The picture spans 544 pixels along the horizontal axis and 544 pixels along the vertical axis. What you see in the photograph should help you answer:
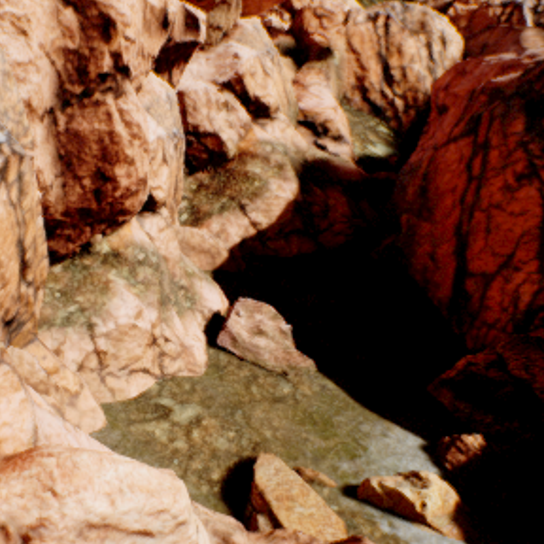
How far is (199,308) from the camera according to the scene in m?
22.0

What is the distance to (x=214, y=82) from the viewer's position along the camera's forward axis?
103ft

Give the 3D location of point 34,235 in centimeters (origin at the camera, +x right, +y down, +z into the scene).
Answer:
(-544, -84, 1310)

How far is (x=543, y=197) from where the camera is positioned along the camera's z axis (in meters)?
21.7

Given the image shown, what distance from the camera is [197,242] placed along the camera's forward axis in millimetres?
25733

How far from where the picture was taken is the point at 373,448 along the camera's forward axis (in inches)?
703

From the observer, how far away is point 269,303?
2468 cm

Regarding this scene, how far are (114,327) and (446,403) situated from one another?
35.7 feet

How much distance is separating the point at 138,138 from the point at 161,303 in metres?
5.16

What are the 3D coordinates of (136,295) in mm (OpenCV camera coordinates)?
(-4300, 762, 18400)

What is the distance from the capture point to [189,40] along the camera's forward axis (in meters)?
23.7

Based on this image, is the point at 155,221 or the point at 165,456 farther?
the point at 155,221

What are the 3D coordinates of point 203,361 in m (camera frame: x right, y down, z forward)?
(-2.39, 3.00, 19.73)

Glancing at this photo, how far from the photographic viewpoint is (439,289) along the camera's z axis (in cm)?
2639

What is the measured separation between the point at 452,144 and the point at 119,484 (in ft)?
76.8

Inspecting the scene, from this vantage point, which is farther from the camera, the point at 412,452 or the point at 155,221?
the point at 155,221

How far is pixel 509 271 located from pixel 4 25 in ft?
57.2

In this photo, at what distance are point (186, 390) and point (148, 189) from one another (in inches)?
256

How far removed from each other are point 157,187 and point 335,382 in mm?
8797

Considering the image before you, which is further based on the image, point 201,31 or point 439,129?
point 439,129

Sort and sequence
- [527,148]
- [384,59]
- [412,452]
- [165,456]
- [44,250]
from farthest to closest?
[384,59], [527,148], [412,452], [165,456], [44,250]

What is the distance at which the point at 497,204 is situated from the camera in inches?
911

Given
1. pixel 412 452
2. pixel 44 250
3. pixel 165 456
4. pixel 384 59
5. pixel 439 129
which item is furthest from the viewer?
pixel 384 59
